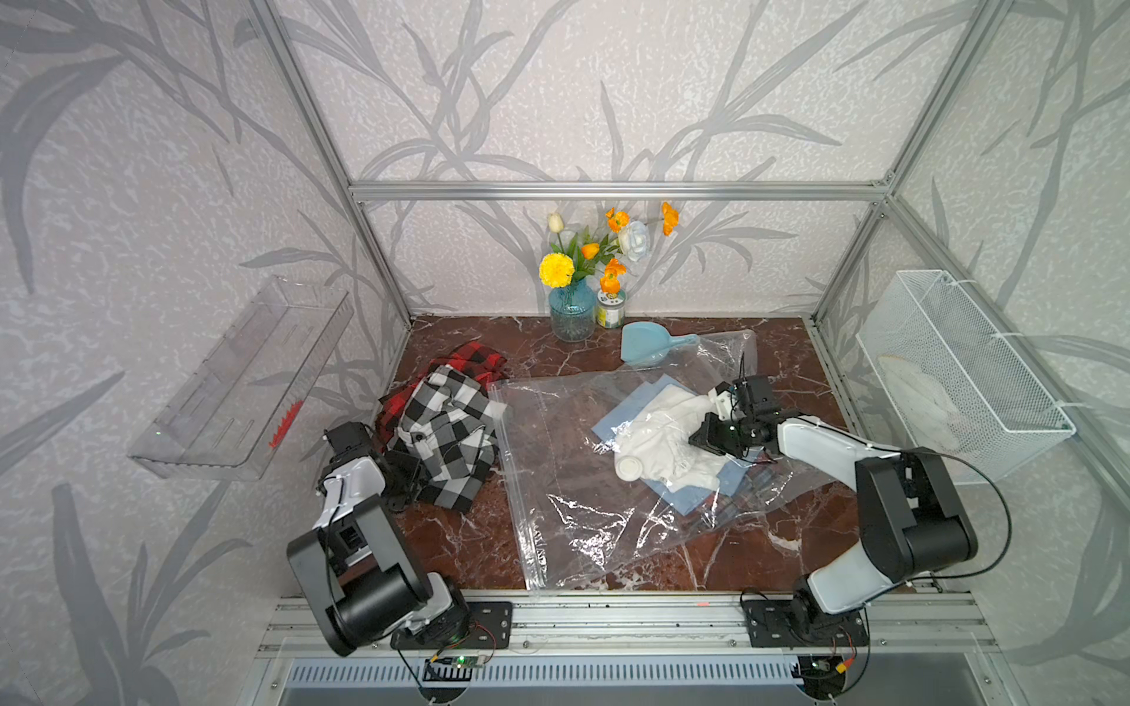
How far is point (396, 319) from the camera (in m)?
1.235
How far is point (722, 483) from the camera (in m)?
0.882
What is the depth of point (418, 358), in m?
1.143
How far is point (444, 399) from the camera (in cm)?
90.6
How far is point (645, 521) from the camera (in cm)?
81.8
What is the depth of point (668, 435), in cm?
92.6
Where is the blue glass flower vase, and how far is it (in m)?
(572, 321), 1.109 m
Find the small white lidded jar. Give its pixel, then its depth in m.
(610, 315), 1.175 m
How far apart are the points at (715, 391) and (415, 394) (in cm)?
62.7
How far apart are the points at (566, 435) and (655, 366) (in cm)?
33.8
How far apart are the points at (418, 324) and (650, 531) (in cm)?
84.8
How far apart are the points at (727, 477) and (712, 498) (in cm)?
6.5
